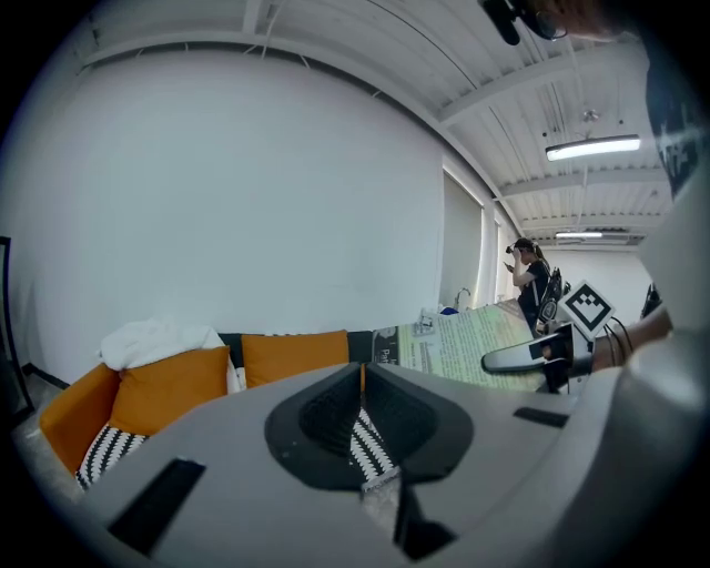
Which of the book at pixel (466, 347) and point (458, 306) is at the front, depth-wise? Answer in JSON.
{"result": "book at pixel (466, 347)"}
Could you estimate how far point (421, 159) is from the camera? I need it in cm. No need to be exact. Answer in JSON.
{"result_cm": 135}
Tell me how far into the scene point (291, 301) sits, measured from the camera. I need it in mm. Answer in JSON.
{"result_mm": 878}
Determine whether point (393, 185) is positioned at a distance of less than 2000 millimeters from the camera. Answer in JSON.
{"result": true}
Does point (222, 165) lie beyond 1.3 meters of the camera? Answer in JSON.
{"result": false}
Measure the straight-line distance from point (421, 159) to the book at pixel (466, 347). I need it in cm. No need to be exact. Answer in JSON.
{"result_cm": 178}
